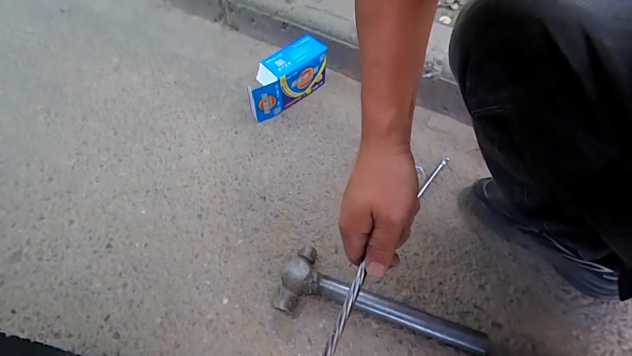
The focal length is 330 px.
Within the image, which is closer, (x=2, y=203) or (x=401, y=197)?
(x=401, y=197)

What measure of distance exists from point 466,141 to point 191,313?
62.1 centimetres

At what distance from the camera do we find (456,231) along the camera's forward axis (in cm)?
59.2

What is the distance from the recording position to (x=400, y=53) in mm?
275

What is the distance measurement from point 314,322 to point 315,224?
0.551 feet

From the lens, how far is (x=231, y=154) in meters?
0.700

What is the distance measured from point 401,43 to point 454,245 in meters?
0.420

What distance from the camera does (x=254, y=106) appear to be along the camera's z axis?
2.291 feet

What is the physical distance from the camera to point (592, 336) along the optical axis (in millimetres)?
496

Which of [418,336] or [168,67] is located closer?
[418,336]

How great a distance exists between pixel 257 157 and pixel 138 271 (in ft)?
0.994

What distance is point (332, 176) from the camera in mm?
667

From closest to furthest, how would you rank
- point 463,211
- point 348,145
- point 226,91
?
point 463,211
point 348,145
point 226,91

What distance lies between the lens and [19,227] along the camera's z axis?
60.7 centimetres

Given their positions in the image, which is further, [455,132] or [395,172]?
[455,132]

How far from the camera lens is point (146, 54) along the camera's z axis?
881 millimetres

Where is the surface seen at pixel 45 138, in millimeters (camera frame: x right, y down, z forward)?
(-588, -86, 714)

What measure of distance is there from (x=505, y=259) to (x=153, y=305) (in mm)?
594

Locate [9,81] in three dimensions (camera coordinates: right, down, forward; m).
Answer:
(-0.771, -0.243, 0.825)

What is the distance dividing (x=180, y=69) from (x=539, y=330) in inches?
36.15

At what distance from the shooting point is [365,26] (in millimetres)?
275

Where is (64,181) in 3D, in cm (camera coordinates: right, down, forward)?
(-50.5, 0.7, 66.0)

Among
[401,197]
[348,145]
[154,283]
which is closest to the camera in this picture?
[401,197]
